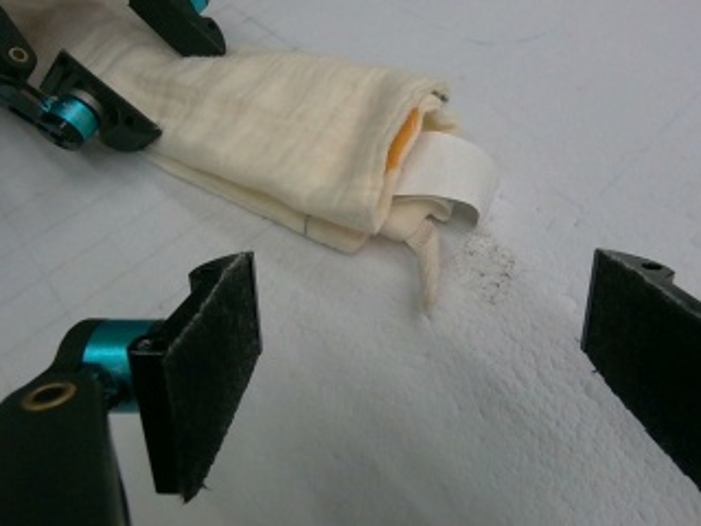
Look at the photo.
Question: Estimate the true distance between the white tag at 450,178 and the cloth at 283,123. I need it in cm.
Answer: Estimated: 6.5 cm.

Question: Give me the range from the camera to the cloth at 283,123. I need it in cm.
Answer: The camera is 17.7 cm from the cloth at 283,123.

Question: If you measured from the camera, would the white tag at 450,178 or pixel 590,110 be closer?
Answer: That's the white tag at 450,178.

Question: Depth check: which is nearer the camera, pixel 316,310 or pixel 485,132?
Answer: Closer: pixel 316,310

